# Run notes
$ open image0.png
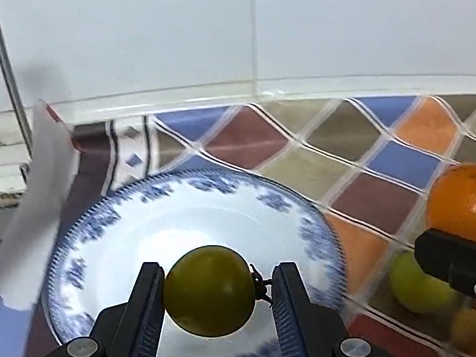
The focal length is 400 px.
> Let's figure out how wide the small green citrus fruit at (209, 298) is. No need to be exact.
About 3 centimeters.
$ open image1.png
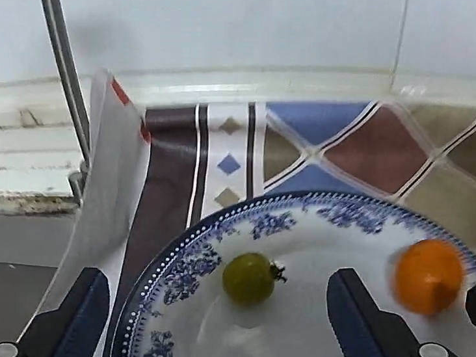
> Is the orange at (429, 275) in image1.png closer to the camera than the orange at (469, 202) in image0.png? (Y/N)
N.
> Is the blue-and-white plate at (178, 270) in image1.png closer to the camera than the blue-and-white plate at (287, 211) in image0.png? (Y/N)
Y.
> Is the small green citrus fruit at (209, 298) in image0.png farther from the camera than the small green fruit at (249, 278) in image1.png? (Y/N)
N.
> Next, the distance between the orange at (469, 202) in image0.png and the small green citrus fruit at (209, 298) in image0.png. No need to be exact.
About 11 centimeters.
